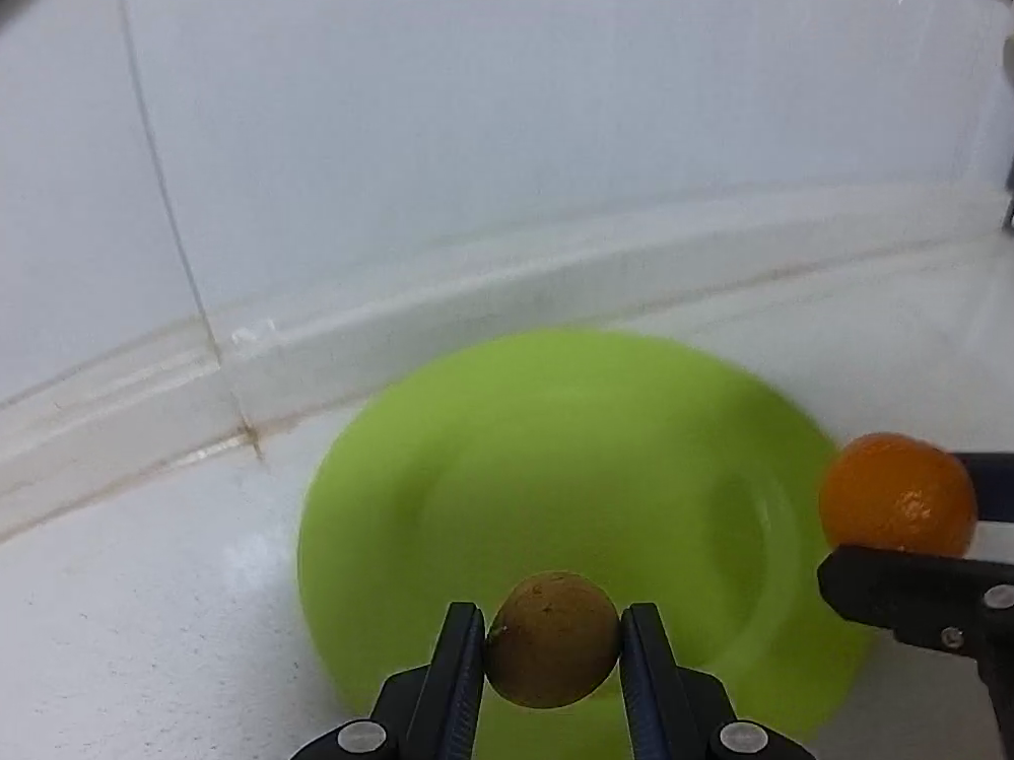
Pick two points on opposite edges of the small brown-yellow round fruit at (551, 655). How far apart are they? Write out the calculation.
Real size ≈ 2.5 cm
Edges: (551, 572), (551, 707)
Size in pixels = 707 - 572 = 135 px
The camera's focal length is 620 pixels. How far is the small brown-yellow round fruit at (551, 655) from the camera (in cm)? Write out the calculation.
Depth = focal length * real size / size in pixels = 620 * 2.5 / 135 = 11.5 cm
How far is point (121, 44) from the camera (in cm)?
14.6
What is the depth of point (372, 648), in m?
0.187
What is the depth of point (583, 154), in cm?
27.8
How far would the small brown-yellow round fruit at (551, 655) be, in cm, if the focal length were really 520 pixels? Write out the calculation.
Depth = focal length * real size / size in pixels = 520 * 2.5 / 135 = 9.6 cm
